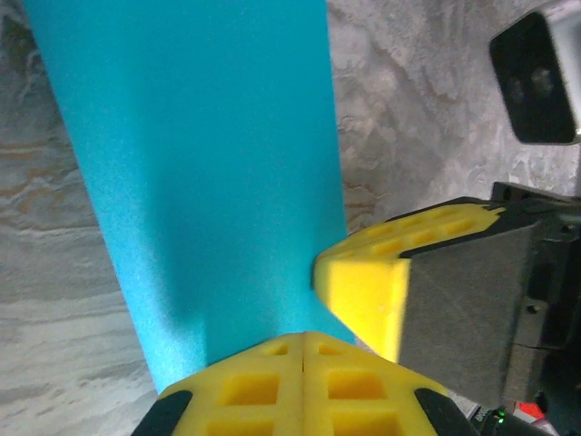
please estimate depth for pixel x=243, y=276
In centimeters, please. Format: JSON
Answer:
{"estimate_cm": 11.2}
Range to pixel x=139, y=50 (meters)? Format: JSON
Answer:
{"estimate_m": 0.079}
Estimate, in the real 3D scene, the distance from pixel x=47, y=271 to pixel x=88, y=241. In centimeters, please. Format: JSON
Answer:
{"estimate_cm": 1.0}
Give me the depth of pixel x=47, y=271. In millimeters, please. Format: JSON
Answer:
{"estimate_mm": 75}
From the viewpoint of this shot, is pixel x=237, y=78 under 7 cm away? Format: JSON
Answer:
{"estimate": false}
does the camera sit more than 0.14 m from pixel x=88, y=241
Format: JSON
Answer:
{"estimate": false}
